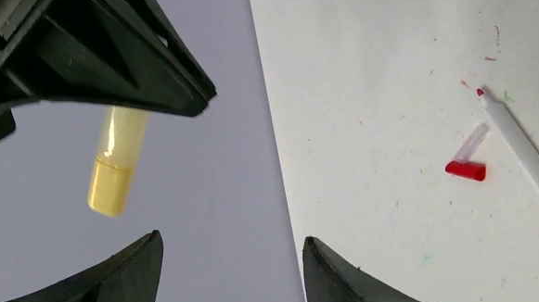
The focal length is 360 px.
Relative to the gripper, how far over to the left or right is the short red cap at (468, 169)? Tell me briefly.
Something like 18.5 centimeters to the right.
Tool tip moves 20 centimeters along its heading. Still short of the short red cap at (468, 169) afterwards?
no
